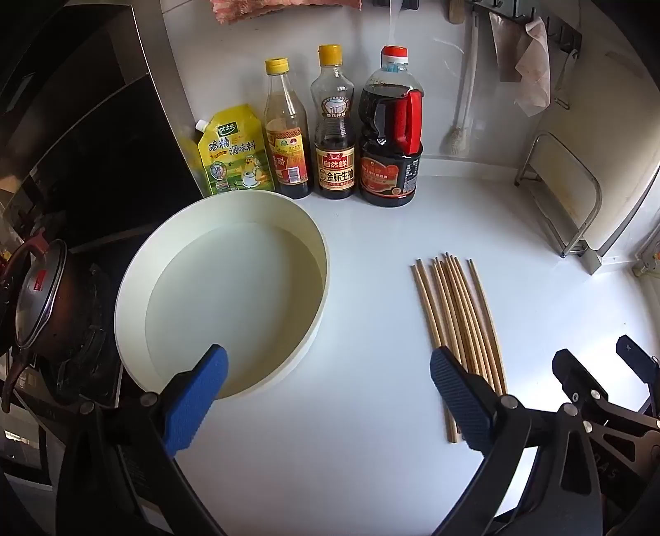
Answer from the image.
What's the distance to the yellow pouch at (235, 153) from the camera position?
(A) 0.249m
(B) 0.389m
B

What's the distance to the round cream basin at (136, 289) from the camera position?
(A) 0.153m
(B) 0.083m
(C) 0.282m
C

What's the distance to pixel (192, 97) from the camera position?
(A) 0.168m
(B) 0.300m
B

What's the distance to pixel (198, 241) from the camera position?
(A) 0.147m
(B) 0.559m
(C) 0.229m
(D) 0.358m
D

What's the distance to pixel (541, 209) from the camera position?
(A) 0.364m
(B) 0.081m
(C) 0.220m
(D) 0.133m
A

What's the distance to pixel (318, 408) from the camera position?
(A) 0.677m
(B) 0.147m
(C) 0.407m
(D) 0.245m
D

